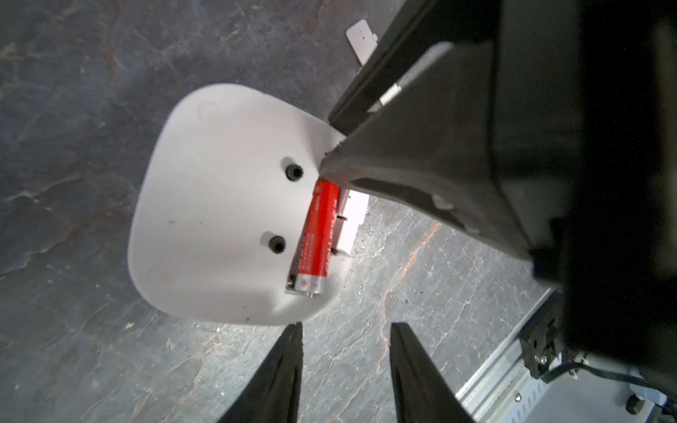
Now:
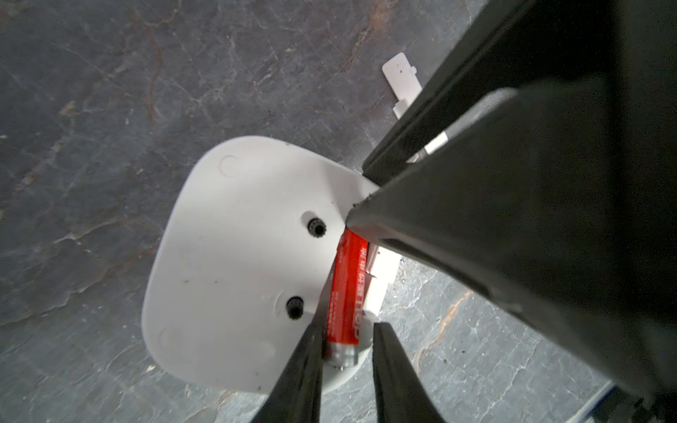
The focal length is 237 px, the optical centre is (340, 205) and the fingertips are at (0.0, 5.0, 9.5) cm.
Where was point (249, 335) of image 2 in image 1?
[237, 270]
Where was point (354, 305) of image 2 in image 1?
[327, 245]
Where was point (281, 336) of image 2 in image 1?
[266, 269]
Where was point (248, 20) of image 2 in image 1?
out of view
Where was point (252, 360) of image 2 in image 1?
[238, 295]
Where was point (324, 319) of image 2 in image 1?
[301, 256]
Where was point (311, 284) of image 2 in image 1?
[290, 226]
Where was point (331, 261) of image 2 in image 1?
[308, 203]
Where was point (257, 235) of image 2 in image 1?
[238, 178]
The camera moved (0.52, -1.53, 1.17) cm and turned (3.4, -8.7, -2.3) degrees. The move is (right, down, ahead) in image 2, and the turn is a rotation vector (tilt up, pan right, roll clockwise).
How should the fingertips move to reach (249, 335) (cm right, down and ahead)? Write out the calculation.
In image 1: (237, 270)
Lens distortion: small
Without the rotation = (237, 270) rotated by (-3.4, 8.7, 2.3) degrees = (273, 278)
Disparity in y = 278 - 335 = -57 px
Pixels from centre = 278 - 205 = 73 px
Depth = (focal length · move down - pixels from centre · move ahead) / disparity = (237 · (-1.53) - 73 · 1.17) / (-57) = (-362.61 - 85.41) / (-57) = -448.02 / (-57) = 7.9 cm
Right of the camera ≈ -3.0 cm
Down from the camera ≈ 4.0 cm
From the fingertips = (right, down, depth) - fingertips = (-3.0, 4.0, 7.9) - (0.0, 5.0, 9.5) = (-3.0, -1.0, -1.6) cm
If I closed now, would that point be between the fingertips? maybe
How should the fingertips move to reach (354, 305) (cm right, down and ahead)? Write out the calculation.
In image 1: (327, 245)
Lens distortion: small
Without the rotation = (327, 245) rotated by (-3.4, 8.7, 2.3) degrees = (361, 260)
Disparity in y = 260 - 305 = -45 px
Pixels from centre = 260 - 205 = 55 px
Depth = (focal length · move down - pixels from centre · move ahead) / disparity = (237 · (-1.53) - 55 · 1.17) / (-45) = (-362.61 - 64.35) / (-45) = -426.96 / (-45) = 9.5 cm
Right of the camera ≈ 0.6 cm
Down from the camera ≈ 3.7 cm
From the fingertips = (right, down, depth) - fingertips = (0.6, 3.7, 9.5) - (0.0, 5.0, 9.5) = (0.6, -1.3, 0.0) cm
If I closed now, would that point be between the fingertips? maybe
